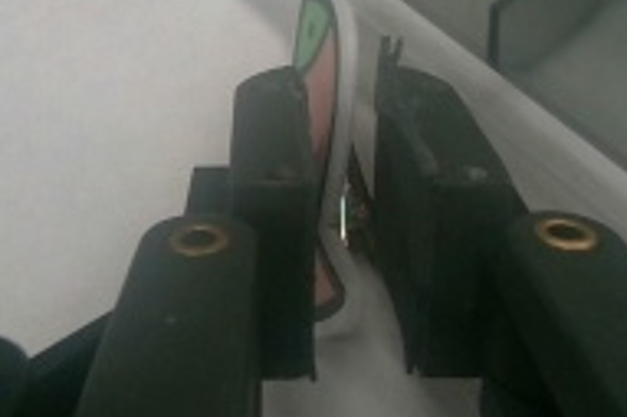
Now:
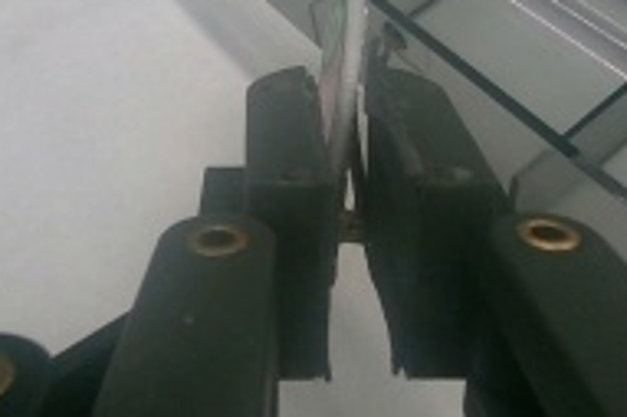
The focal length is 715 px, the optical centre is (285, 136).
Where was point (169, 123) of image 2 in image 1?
out of view
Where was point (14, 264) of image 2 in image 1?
out of view
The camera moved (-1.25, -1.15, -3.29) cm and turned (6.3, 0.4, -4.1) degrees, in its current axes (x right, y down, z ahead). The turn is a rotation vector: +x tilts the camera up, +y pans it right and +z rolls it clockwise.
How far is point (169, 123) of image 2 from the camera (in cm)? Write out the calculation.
In image 1: out of view, so can't triangulate
Estimated depth ≈ 17.6 cm
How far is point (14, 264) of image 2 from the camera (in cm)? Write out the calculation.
In image 1: out of view, so can't triangulate
Estimated depth ≈ 16.1 cm
